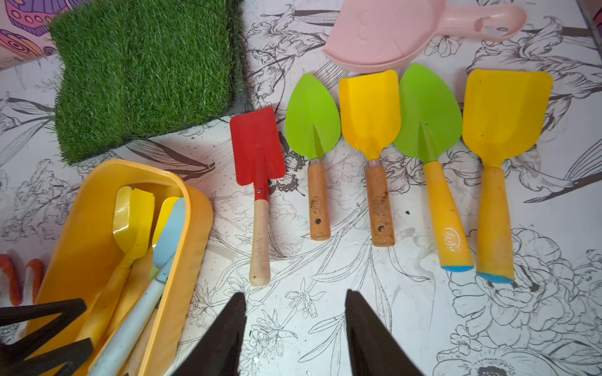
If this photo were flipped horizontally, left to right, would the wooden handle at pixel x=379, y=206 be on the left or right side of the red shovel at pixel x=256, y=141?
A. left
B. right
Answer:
A
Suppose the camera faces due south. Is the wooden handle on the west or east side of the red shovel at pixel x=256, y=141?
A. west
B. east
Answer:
A
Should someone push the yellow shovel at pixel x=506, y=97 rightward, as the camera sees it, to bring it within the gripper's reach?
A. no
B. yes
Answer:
A
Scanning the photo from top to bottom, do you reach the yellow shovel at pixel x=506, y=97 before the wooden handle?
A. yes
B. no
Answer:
A
